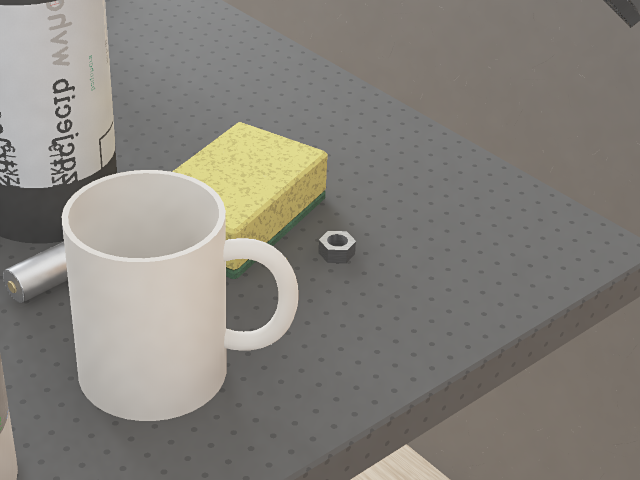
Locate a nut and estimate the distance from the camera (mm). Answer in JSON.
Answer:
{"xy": [337, 247], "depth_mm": 713}

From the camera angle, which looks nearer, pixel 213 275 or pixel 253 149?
pixel 213 275

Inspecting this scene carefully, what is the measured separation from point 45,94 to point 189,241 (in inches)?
4.88

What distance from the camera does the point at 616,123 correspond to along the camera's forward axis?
3.908ft

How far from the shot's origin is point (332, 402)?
62.0 cm

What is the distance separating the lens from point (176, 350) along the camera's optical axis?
58.2 cm

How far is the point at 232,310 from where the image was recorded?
678 mm

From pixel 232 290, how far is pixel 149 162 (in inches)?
5.86

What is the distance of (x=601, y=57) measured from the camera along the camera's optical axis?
117.5cm

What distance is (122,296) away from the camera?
558mm

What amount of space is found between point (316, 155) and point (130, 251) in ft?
0.54

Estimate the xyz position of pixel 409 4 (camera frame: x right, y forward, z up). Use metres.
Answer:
(0.101, 1.358, 0.267)

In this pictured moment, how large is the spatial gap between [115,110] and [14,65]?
20.4 cm

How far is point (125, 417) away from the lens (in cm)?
60.4

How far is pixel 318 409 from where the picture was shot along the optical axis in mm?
616

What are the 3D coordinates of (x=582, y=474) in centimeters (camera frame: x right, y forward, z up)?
(31.2, 142.5, -27.9)

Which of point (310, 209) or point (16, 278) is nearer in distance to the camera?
point (16, 278)

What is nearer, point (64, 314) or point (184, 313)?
point (184, 313)
